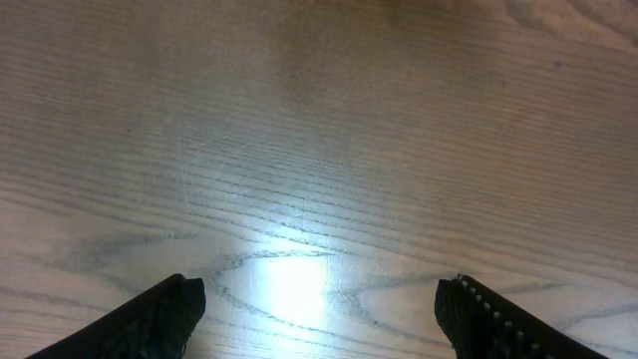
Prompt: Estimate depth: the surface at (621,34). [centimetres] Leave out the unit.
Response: 21.3

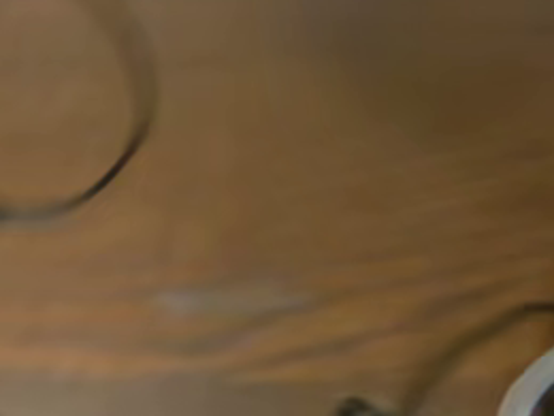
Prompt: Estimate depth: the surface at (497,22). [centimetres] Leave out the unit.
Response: 44.9

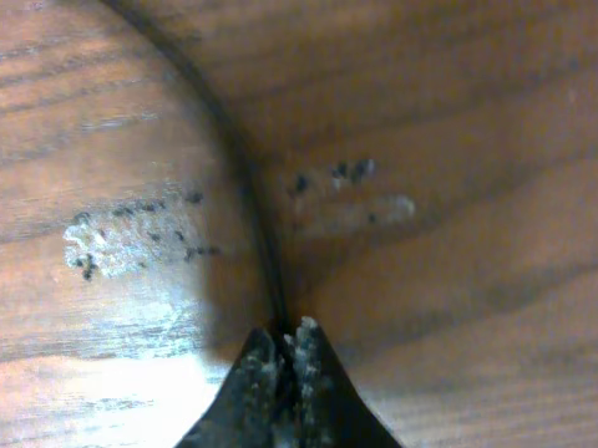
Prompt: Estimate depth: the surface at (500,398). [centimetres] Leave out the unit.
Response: 10.2

